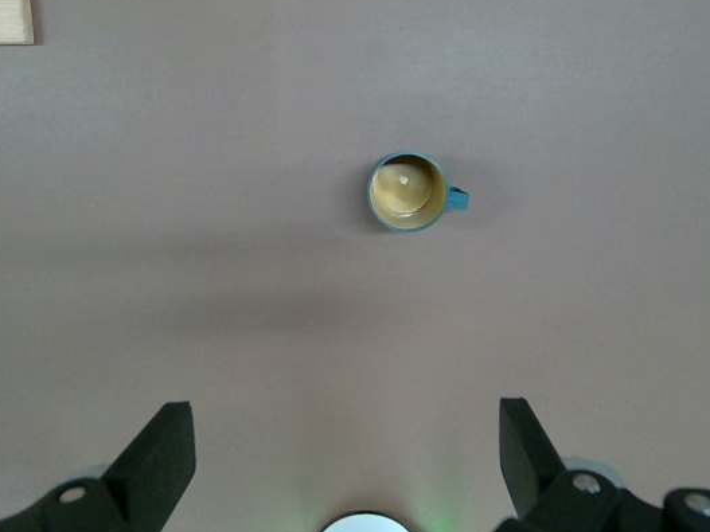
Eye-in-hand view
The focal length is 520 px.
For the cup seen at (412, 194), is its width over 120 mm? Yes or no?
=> No.
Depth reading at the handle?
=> About 578 mm.
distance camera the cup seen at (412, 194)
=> About 617 mm.
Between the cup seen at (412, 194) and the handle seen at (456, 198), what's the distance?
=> About 61 mm.
